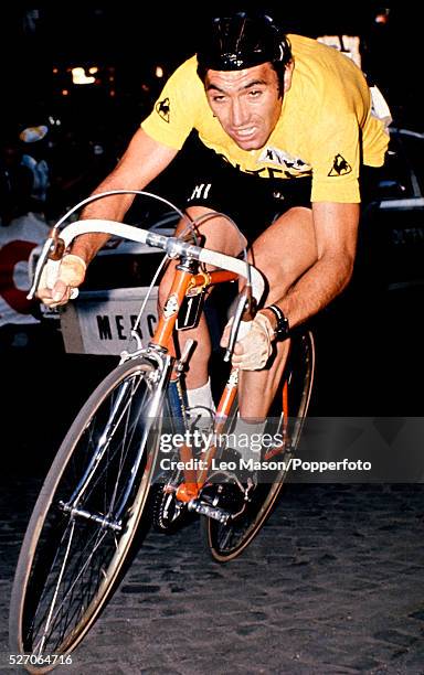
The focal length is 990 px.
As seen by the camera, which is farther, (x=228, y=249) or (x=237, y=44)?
(x=228, y=249)

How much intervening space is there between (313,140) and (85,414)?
132 cm

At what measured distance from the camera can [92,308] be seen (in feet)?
20.6

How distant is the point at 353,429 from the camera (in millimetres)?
6195

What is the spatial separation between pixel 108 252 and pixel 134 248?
0.22m

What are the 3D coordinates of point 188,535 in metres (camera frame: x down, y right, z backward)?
(0.91, -0.11, -4.50)

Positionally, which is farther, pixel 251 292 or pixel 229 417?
pixel 229 417

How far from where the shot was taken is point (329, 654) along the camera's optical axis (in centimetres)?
330

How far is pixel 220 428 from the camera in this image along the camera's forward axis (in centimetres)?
392

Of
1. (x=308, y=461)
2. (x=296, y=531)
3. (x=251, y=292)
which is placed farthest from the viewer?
(x=308, y=461)

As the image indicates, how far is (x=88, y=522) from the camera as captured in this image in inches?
140

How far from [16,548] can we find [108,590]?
99 centimetres

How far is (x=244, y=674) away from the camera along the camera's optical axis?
3.20m

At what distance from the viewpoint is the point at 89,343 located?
20.9 ft

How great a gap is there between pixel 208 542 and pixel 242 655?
2.48ft

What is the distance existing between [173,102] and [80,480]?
1.54 m

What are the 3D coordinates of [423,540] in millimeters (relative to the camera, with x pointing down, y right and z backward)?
(892, 926, -4312)

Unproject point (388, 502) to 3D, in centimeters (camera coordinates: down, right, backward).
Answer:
(81, 87, -486)

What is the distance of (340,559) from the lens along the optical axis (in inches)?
164

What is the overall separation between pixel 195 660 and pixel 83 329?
3380mm

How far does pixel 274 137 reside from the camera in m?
3.75

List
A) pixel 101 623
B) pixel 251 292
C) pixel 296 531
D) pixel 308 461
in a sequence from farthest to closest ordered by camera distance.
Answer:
pixel 308 461, pixel 296 531, pixel 101 623, pixel 251 292

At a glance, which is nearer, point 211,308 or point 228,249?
point 228,249
